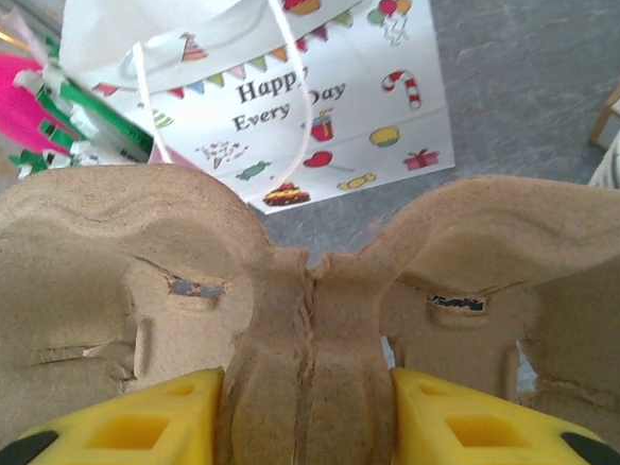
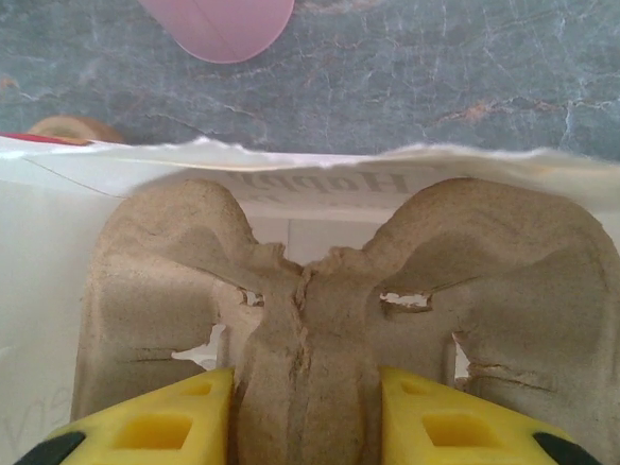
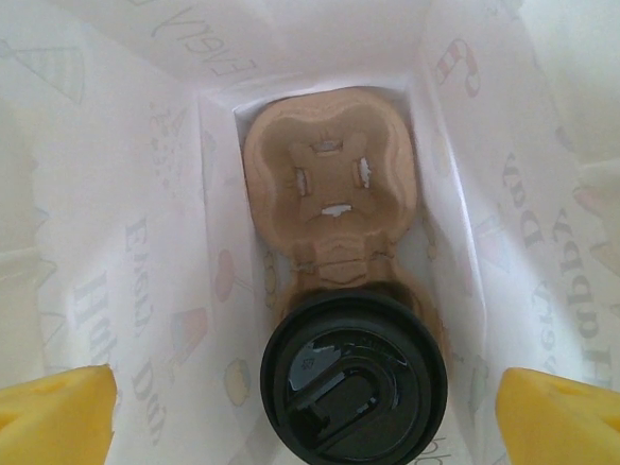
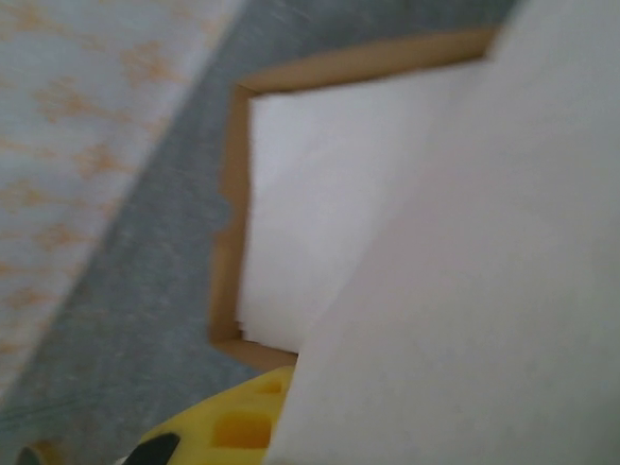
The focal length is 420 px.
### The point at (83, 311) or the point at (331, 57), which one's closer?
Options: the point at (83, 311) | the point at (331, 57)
the point at (331, 57)

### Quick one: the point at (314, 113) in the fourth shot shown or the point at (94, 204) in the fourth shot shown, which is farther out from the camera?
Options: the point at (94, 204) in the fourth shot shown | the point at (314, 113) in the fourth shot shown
the point at (94, 204) in the fourth shot shown

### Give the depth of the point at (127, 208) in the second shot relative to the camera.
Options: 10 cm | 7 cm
10 cm

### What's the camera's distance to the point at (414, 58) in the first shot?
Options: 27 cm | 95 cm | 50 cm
27 cm

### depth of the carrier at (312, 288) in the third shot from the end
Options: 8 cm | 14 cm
8 cm

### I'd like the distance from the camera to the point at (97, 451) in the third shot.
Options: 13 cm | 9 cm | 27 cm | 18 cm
9 cm

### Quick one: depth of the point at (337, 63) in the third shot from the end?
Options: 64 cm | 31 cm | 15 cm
31 cm

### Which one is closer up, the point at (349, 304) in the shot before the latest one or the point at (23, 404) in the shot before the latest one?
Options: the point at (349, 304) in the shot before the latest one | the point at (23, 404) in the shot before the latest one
the point at (23, 404) in the shot before the latest one

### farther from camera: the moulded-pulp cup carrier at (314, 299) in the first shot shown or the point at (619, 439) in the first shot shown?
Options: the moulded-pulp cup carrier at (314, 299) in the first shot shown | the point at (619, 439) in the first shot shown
the point at (619, 439) in the first shot shown

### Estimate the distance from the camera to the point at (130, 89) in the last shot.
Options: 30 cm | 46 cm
46 cm

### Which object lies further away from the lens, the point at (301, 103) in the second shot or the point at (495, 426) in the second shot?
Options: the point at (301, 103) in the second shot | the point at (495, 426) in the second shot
the point at (301, 103) in the second shot

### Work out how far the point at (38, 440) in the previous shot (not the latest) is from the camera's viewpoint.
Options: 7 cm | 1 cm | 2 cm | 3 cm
7 cm

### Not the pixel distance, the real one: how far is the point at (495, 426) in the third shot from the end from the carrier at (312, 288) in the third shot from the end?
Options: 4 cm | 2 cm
4 cm

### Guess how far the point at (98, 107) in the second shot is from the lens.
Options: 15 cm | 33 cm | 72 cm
33 cm

